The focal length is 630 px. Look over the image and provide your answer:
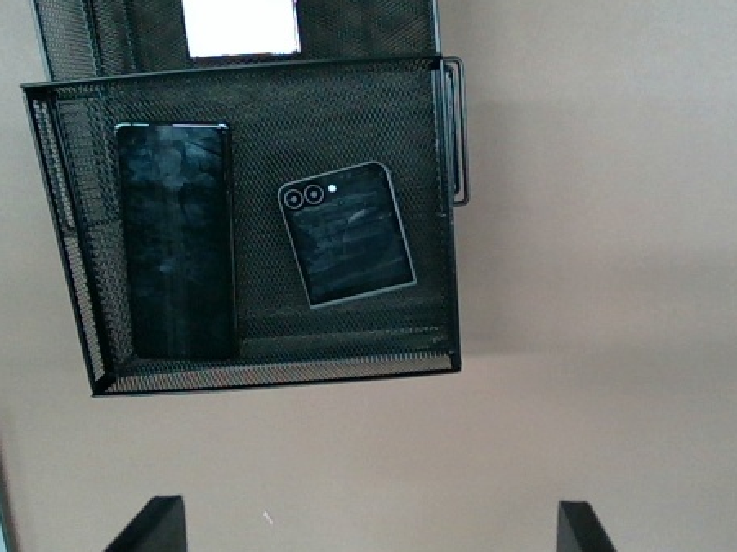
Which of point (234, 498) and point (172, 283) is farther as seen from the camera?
point (234, 498)

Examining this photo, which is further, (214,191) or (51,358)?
(51,358)

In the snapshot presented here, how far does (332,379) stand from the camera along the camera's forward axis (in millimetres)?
410

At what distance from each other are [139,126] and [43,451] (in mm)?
369

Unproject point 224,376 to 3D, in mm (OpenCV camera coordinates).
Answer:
(-94, 67, 426)

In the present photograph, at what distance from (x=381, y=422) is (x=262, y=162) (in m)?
0.278

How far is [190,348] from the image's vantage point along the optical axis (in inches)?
17.45

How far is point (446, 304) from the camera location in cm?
42.7

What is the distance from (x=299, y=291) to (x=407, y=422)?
20.3 cm

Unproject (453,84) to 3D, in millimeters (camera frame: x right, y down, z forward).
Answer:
(55, -124, 407)

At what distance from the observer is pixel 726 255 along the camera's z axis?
52.7 cm

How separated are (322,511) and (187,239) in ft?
1.066

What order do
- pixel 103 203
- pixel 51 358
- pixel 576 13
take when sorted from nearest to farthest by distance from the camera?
pixel 103 203 → pixel 576 13 → pixel 51 358

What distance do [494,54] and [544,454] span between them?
0.362 m

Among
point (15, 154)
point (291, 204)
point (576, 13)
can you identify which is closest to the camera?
point (291, 204)

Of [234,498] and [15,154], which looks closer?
[15,154]

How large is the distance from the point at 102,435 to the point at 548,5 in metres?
0.548

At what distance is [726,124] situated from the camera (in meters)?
0.503

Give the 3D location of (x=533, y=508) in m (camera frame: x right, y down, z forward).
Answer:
(0.160, 0.226, 0.598)

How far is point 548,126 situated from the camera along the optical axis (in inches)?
20.25

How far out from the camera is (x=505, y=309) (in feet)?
1.814

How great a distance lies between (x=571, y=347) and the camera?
0.557 m

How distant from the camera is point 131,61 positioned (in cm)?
52.3
